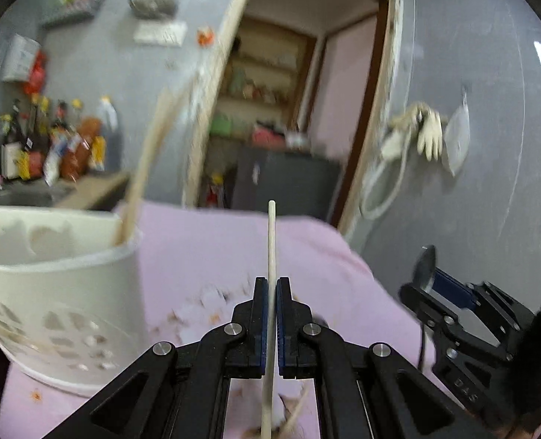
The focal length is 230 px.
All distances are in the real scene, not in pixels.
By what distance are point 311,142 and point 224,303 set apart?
1769 millimetres

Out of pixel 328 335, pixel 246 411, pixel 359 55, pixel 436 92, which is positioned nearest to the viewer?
pixel 328 335

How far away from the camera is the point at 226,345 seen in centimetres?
6.6

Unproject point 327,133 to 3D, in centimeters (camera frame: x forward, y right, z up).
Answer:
(157.1, 42.1, 63.6)

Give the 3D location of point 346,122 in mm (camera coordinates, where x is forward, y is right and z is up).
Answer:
(1341, 498, 636)

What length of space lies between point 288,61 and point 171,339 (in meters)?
2.33

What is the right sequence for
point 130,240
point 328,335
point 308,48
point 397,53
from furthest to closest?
1. point 308,48
2. point 397,53
3. point 130,240
4. point 328,335

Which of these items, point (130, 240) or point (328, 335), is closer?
point (328, 335)

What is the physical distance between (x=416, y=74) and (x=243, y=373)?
123.7 centimetres

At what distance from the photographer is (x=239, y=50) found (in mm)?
1663

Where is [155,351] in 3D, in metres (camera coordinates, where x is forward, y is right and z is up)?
(0.059, -0.038, -0.043)

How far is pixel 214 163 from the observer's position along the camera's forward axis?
203.0 cm

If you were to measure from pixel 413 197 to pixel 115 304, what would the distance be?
1.00m

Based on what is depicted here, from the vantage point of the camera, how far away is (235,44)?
1604mm

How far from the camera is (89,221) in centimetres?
11.5

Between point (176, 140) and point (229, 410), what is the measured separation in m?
0.75

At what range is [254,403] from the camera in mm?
137

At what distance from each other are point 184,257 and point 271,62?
2.10 meters

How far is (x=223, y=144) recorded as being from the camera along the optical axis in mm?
1995

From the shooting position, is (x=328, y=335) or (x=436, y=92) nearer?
(x=328, y=335)

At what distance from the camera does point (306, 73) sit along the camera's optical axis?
179.3cm

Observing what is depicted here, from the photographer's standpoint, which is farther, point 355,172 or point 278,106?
point 278,106

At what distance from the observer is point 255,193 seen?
1.27 m
